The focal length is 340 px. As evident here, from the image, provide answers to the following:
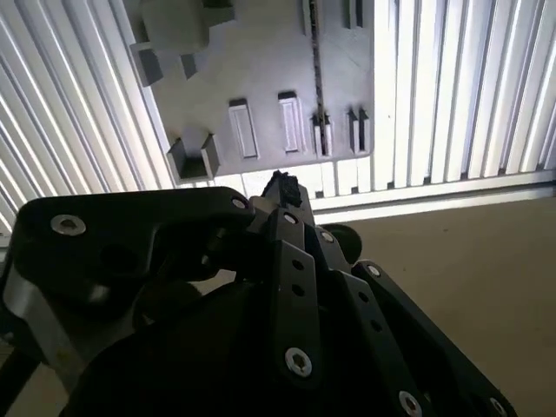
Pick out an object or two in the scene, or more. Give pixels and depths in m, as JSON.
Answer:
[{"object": "thin dark strip", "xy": [319, 86], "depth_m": 0.318}, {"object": "grey fixture plate", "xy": [261, 62], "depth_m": 0.307}]

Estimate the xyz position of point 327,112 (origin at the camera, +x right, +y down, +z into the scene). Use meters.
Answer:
(0.048, -0.092, 0.329)

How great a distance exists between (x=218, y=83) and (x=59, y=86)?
156mm

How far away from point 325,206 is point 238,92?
0.160 metres

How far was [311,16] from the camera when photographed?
0.893 feet

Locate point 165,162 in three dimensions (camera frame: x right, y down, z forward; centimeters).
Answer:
(-12.1, -4.9, 37.4)

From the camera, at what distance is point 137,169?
375 mm

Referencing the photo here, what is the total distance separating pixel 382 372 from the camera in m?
0.067

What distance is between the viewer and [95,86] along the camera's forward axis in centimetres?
32.7

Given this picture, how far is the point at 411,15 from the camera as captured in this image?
0.292m

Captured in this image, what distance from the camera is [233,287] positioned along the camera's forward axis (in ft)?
0.279

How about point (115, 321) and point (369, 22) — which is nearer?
point (115, 321)

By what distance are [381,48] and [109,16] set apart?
0.242m

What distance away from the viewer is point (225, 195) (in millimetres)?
108

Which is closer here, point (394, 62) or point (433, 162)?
point (394, 62)

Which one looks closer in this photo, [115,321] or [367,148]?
[115,321]

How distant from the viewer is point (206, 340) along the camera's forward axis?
0.219ft

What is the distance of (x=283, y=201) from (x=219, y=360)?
0.083 m
